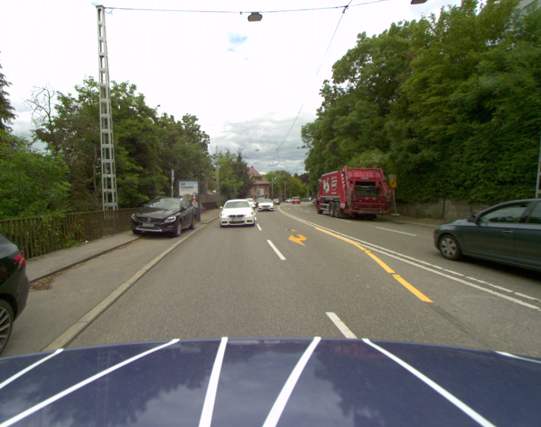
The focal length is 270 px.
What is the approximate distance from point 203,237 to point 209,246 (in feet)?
7.77

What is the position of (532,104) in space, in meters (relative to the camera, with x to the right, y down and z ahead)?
(9.22, -3.95, 11.46)

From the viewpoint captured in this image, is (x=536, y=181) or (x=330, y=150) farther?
(x=330, y=150)

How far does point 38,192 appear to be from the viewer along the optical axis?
8325 mm

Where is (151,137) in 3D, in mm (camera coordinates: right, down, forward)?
(-7792, -4947, 16668)

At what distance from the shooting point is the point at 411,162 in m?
17.4

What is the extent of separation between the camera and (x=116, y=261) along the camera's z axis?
657cm

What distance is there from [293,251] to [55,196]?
8408 millimetres

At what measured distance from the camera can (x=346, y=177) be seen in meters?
18.7

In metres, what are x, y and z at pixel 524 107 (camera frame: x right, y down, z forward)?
(9.13, -3.94, 11.65)

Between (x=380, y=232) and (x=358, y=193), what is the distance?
14.1 ft

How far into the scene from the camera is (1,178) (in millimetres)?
7415

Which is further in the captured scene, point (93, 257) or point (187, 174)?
point (187, 174)

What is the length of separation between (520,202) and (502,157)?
1911 millimetres

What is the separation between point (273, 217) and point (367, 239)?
1078cm

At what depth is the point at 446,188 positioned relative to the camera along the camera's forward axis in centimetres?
1652

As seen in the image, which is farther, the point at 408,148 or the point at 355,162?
the point at 355,162

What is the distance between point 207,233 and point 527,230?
10149 millimetres

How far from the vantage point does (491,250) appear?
19.8ft

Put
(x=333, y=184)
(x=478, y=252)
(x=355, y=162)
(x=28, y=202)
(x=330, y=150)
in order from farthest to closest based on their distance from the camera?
1. (x=330, y=150)
2. (x=355, y=162)
3. (x=333, y=184)
4. (x=28, y=202)
5. (x=478, y=252)

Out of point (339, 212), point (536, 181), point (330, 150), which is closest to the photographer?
point (536, 181)

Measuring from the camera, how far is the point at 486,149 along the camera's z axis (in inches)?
517

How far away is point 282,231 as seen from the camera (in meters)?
12.9
